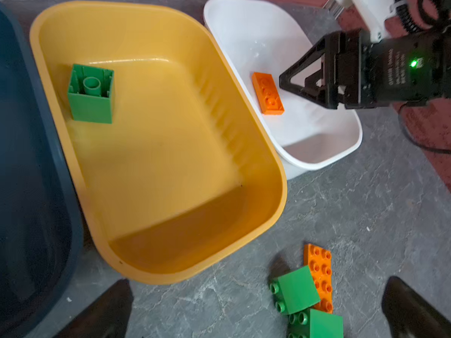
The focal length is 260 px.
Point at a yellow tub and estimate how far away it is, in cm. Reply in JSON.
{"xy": [178, 174], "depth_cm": 26.6}
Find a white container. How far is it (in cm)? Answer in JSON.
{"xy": [314, 134], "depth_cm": 39.5}
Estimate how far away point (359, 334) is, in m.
0.283
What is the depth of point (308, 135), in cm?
38.9
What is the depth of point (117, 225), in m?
0.219
